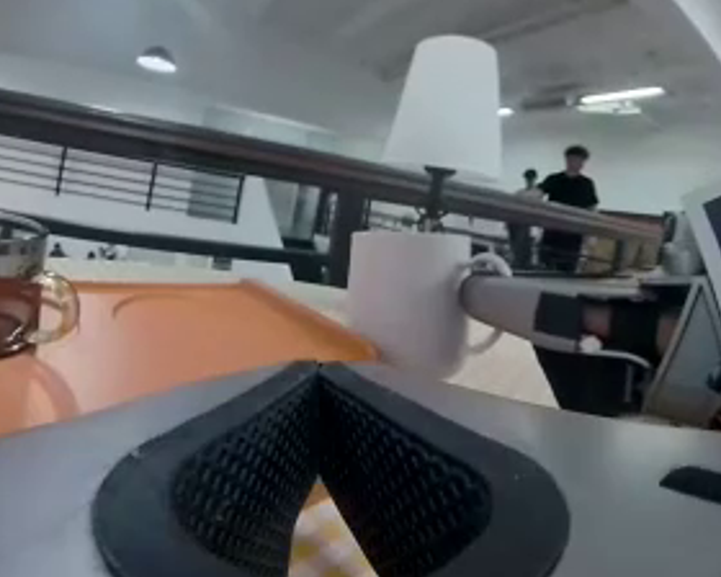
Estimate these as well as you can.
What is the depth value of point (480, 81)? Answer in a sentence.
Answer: The depth is 41.6 cm.
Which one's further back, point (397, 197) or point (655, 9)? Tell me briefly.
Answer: Point (655, 9), I'd say.
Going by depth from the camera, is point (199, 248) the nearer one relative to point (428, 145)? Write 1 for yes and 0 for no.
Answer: 0
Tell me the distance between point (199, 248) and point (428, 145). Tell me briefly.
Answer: About 53.3 cm apart.
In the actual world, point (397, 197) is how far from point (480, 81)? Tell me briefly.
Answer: Just about 48.3 cm.
